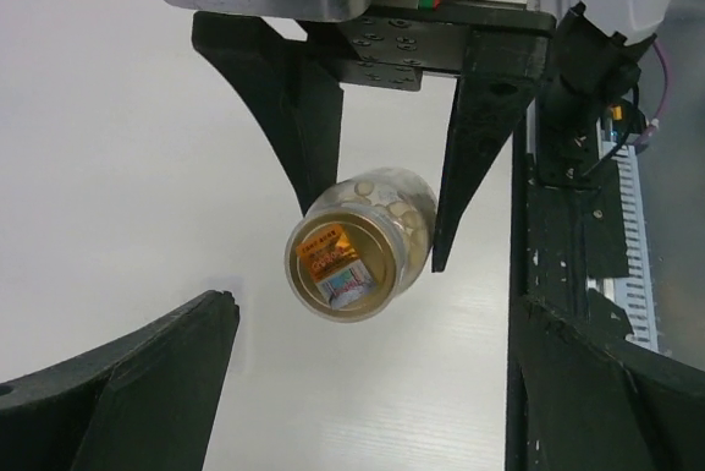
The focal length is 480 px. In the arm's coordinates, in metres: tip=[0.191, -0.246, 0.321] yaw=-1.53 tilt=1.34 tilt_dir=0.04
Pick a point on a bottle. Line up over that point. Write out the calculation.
Bottle: at (357, 250)
Spot straight below the gripper: (374, 315)
Offset right in the image ≈ -0.005 m
Offset up in the image ≈ 0.018 m
Image right, in the arm's axes = (cos(yaw), sin(yaw)) = (cos(-1.53), sin(-1.53)) = (0.041, -0.999)
Image up, in the arm's axes = (-sin(yaw), cos(yaw)) = (0.999, 0.041)
Move = offset right · image right + offset up · image up = -0.005 · (0.041, -0.999) + 0.018 · (0.999, 0.041) = (0.018, 0.006) m
Goal = tip + move = (0.191, -0.246) + (0.018, 0.006) = (0.209, -0.240) m
Distance to move = √(0.018² + 0.006²) = 0.019 m
Lined up to begin with (within 0.02 m)? 0.019 < 0.02, so yes
